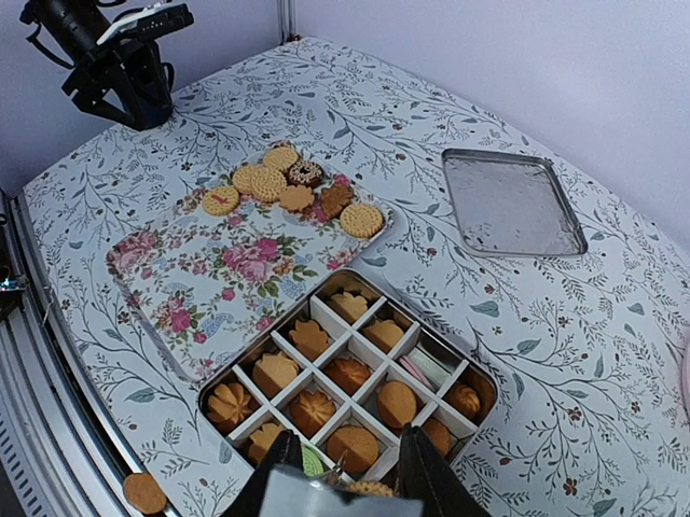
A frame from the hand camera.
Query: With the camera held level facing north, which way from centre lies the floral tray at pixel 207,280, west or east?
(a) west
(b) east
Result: (a)
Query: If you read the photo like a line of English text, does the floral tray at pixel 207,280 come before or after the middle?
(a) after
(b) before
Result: (b)
